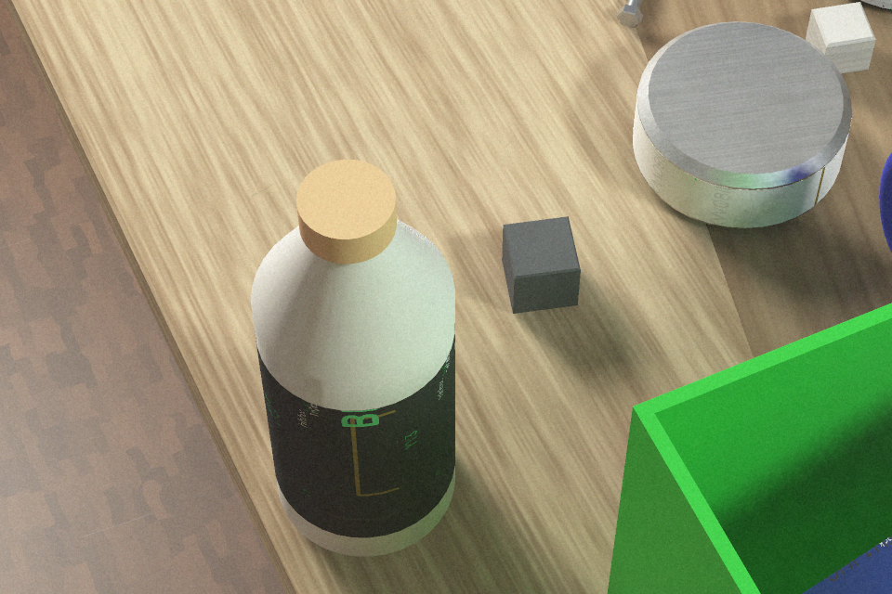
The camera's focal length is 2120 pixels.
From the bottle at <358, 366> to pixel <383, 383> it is 11 millimeters.
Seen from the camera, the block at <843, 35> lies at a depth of 873 millimeters.
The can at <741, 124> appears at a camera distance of 829 millimeters.
